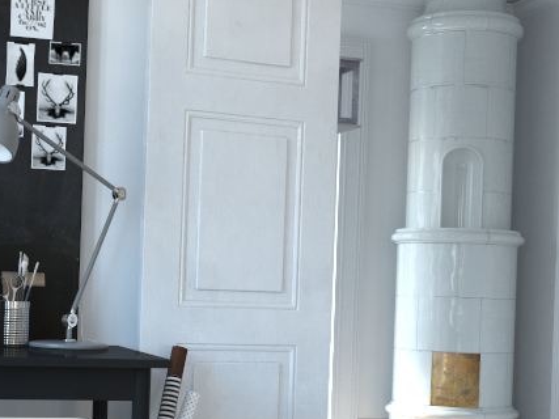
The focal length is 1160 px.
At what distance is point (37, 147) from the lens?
351 cm

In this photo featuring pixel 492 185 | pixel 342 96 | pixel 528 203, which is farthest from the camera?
pixel 528 203

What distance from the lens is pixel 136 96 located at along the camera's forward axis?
3.69 m

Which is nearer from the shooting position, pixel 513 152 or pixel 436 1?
pixel 436 1

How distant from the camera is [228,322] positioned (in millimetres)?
3610

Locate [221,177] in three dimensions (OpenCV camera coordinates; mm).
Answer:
(-180, -99, 3623)

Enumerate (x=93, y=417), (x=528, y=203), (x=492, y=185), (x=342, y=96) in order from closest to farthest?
(x=93, y=417), (x=342, y=96), (x=492, y=185), (x=528, y=203)

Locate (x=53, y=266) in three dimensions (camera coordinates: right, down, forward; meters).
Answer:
(-0.69, 0.17, 3.50)

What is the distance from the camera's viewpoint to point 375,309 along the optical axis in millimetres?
7243

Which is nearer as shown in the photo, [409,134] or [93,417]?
[93,417]

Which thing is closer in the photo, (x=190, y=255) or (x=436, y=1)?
(x=190, y=255)

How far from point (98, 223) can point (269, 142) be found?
60cm

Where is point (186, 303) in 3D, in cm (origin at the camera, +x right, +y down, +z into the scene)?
(-29, 29, 355)

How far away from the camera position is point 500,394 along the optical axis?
22.4 feet

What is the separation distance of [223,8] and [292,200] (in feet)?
2.11

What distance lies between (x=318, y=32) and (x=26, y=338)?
138cm

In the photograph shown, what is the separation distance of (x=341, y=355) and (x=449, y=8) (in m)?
2.15

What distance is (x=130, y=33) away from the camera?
3690mm

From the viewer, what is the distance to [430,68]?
7015 mm

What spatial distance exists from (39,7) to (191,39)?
1.55ft

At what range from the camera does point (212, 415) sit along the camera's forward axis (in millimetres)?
3570

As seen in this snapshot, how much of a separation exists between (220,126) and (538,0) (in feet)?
13.8

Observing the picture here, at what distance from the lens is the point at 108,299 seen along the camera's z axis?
3.62 metres
